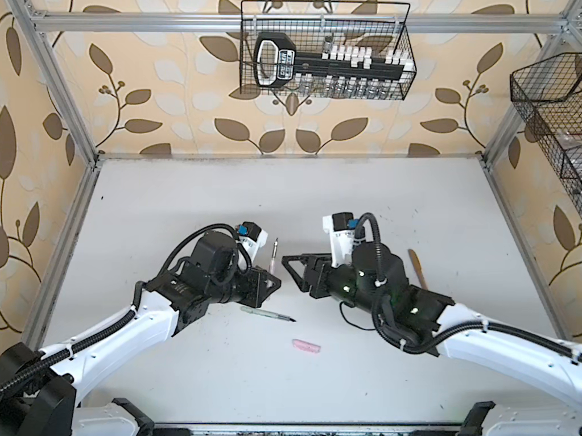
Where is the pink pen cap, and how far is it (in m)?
(301, 344), 0.876 m
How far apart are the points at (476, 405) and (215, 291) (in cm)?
47.7
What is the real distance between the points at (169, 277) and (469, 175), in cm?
93.1
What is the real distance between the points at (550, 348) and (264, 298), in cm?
44.1
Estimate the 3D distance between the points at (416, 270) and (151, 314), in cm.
66.3
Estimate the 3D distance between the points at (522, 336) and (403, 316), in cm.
15.3
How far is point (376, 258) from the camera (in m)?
0.562
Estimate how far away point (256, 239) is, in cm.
76.1
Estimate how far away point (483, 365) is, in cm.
52.4
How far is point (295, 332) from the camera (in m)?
0.911
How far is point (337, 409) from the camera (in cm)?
80.2
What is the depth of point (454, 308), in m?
0.576
